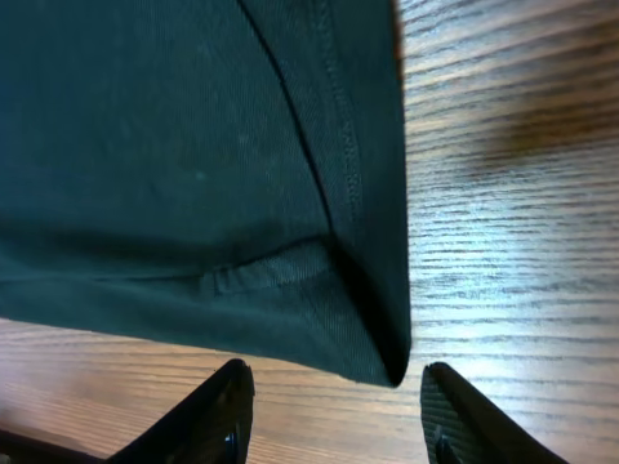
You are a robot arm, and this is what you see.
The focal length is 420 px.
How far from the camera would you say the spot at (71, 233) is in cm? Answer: 20.5 cm
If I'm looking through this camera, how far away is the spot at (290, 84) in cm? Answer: 12.3 cm
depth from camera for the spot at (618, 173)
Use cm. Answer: 10.1 cm
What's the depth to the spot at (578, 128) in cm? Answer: 10.0 cm
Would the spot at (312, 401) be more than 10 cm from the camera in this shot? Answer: yes
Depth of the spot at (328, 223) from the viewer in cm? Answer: 14.3 cm
